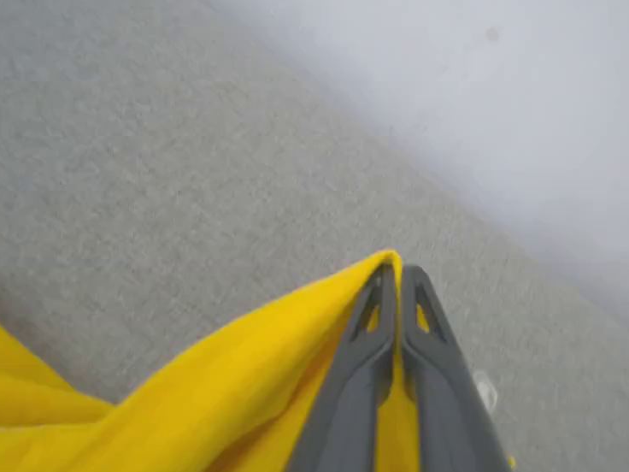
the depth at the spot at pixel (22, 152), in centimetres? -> I'd estimate 20.5 cm.
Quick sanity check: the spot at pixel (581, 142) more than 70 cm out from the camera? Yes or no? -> no
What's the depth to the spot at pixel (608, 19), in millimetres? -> About 227 mm from the camera.
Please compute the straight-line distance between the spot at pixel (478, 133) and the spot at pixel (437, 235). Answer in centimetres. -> I'd say 13.9 cm.
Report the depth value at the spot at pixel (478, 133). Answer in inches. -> It's roughly 13.6 in from the lens.
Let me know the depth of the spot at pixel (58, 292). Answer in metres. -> 0.180 m.
